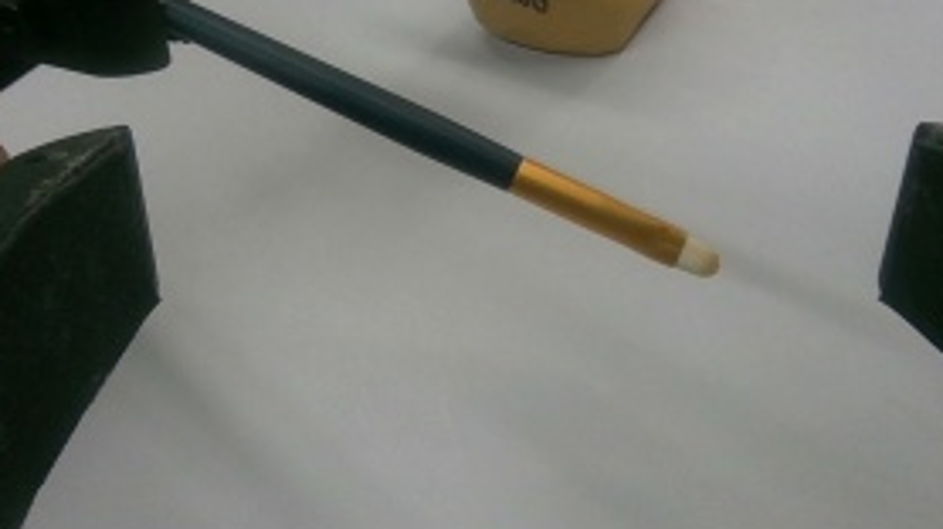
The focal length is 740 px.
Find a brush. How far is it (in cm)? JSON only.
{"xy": [425, 127], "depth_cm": 13.6}
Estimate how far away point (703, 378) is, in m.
0.19
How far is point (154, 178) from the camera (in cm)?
33.6
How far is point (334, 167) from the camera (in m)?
0.30
